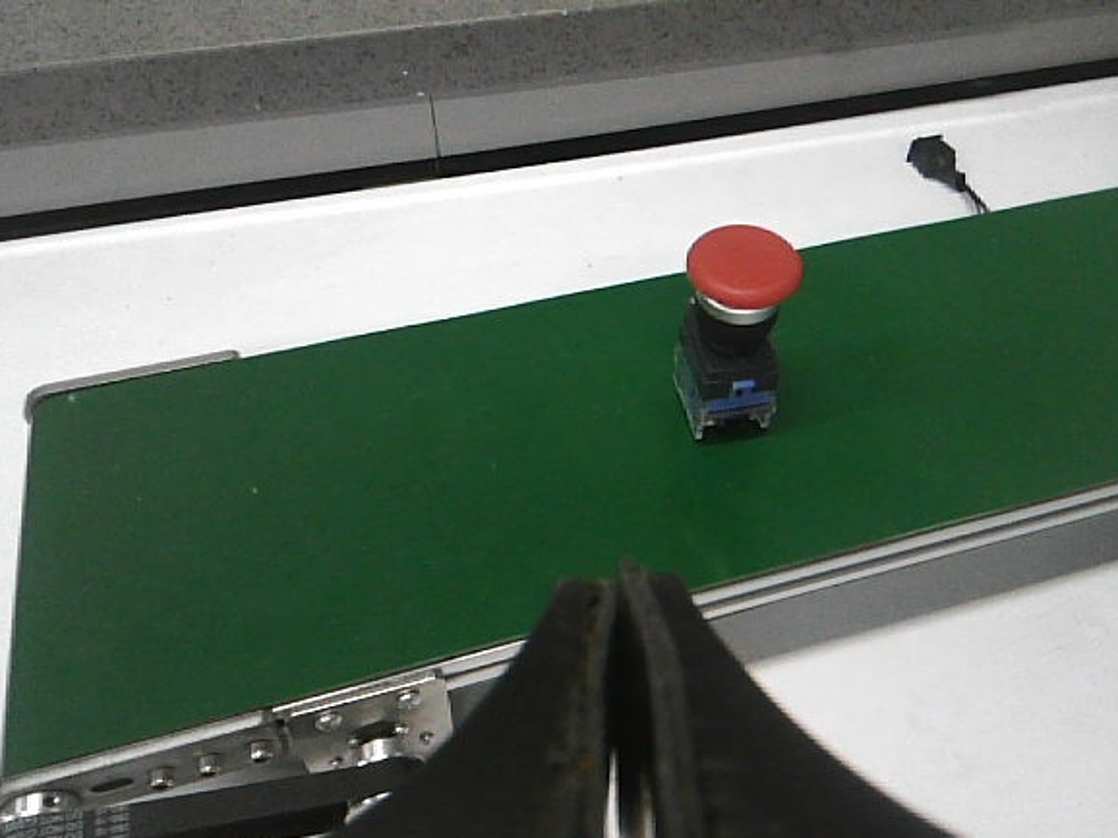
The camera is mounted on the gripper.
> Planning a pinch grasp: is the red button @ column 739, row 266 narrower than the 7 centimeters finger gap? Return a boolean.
True
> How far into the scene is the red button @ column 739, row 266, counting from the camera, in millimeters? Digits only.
293
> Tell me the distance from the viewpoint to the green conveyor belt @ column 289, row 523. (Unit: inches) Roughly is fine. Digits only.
13
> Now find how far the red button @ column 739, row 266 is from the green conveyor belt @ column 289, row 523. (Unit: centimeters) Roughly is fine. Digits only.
18
